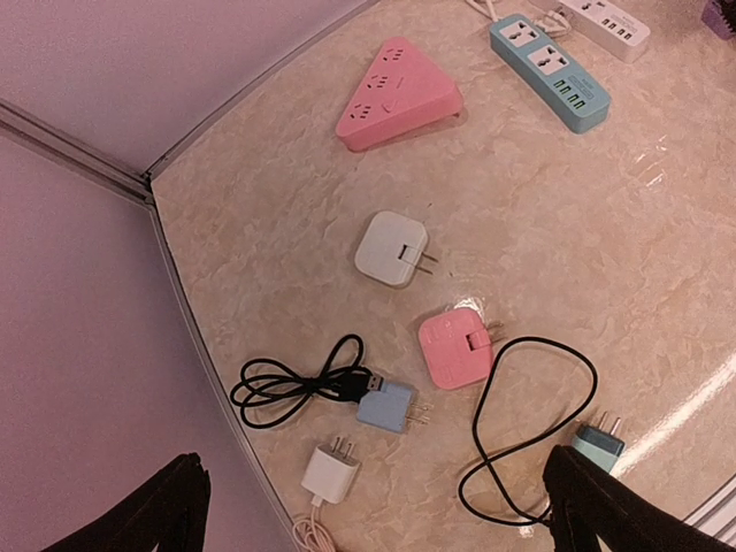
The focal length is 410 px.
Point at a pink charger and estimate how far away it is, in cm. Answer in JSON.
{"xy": [453, 338], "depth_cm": 34.2}
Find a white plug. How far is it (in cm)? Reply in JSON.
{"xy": [389, 253], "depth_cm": 37.8}
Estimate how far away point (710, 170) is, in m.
0.303
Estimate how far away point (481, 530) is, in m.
0.307
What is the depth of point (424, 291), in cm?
37.5
